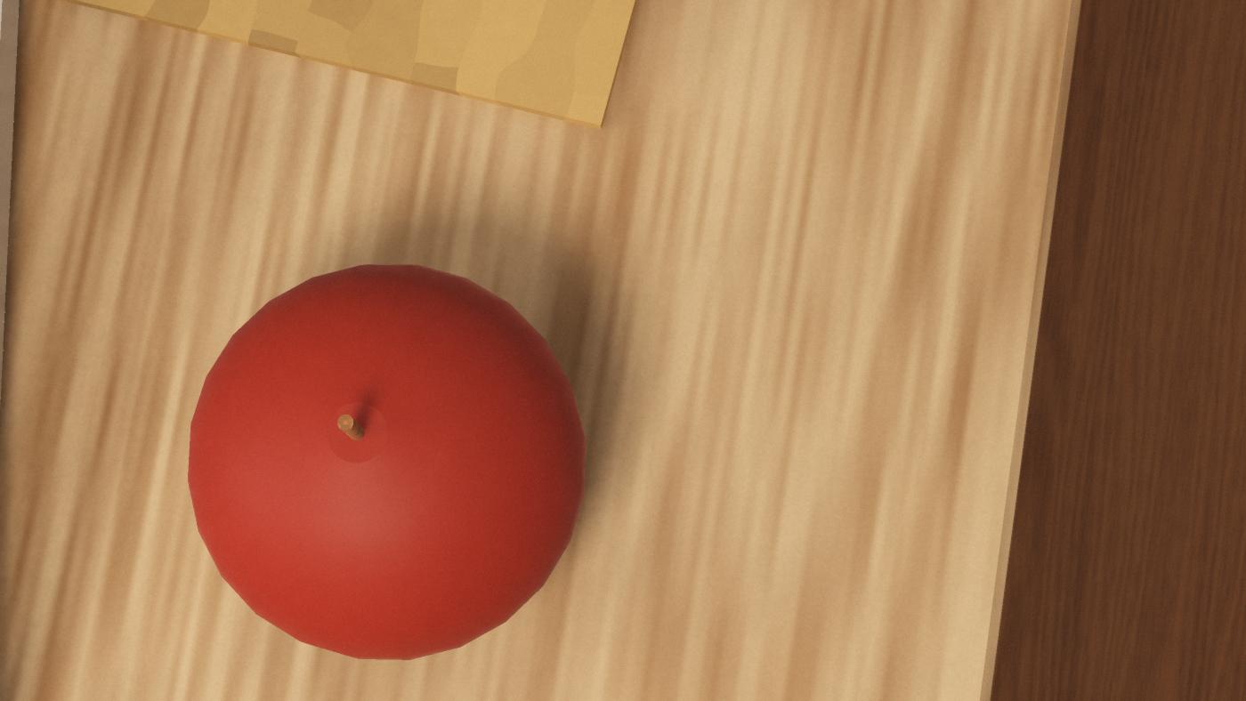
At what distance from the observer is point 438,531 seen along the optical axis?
364 millimetres

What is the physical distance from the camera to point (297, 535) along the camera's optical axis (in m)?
0.365

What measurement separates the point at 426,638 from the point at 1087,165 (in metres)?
1.074

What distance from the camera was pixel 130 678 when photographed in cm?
42.0

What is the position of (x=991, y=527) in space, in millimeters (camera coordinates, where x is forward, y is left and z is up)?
(416, -67, -32)

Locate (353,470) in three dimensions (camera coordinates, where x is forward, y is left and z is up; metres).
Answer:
(0.362, 0.042, -0.019)

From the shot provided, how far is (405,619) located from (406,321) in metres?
0.048

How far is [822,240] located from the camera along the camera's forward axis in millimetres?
428

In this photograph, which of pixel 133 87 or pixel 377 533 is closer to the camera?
pixel 377 533

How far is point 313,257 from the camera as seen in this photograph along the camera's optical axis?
1.422 feet

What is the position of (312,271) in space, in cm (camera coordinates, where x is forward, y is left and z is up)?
(43.3, 5.8, 1.5)

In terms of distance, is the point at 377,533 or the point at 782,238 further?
the point at 782,238

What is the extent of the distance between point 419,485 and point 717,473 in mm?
77

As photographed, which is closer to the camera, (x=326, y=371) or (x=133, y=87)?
(x=326, y=371)

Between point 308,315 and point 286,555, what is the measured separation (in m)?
0.039

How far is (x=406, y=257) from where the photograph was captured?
17.02 inches

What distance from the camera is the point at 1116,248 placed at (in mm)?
1382

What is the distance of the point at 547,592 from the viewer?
419mm

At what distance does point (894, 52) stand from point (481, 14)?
0.078m

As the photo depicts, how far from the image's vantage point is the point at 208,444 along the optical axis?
375mm

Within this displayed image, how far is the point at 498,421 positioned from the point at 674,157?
0.086m
